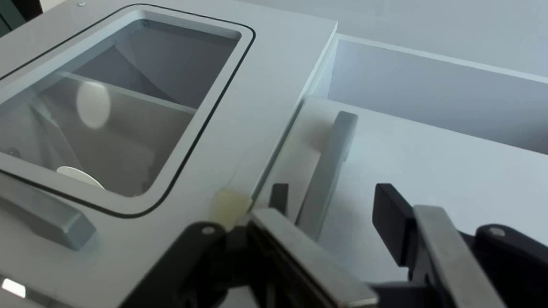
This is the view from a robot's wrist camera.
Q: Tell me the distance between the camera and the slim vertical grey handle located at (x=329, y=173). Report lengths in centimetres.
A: The camera is 19.2 centimeters from the slim vertical grey handle located at (x=329, y=173).
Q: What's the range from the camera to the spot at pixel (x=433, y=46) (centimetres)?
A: Its depth is about 37.2 centimeters.
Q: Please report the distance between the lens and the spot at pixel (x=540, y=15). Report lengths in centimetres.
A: Maybe 32.2 centimeters.
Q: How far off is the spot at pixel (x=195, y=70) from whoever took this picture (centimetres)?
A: It's 28.5 centimeters away.
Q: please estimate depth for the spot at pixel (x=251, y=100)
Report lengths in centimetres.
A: Its depth is about 24.4 centimeters.
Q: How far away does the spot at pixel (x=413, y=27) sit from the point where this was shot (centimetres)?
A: 36.7 centimeters from the camera.
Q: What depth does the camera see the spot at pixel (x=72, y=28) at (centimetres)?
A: The depth is 30.2 centimeters.
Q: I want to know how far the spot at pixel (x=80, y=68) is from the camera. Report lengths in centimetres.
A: 28.4 centimeters or so.
